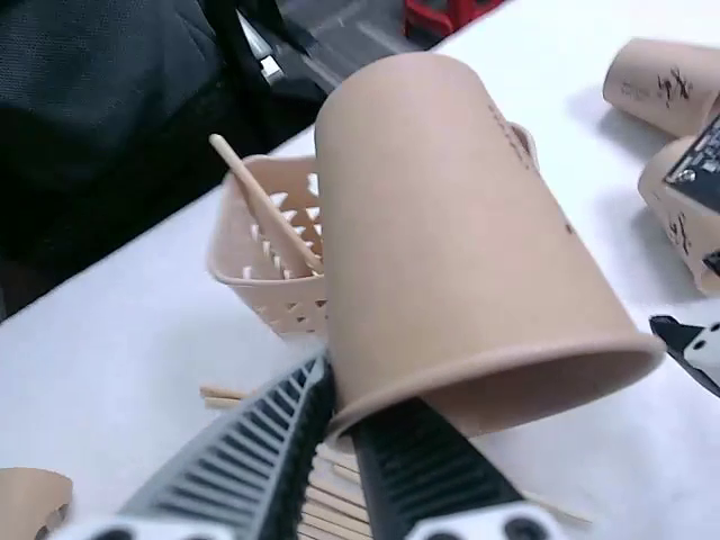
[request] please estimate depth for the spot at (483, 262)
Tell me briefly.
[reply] Close to 3.9 in.
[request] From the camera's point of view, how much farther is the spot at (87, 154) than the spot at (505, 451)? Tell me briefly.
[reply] 14.0 in more distance.
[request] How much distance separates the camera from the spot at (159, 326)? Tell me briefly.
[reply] Around 16.4 in.
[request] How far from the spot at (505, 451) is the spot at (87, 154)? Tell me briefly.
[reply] Close to 24.5 in.
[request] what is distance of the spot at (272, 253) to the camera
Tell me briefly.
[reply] Roughly 11.0 in from the viewpoint.
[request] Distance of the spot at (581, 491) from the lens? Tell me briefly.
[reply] I'd estimate 11.1 in.
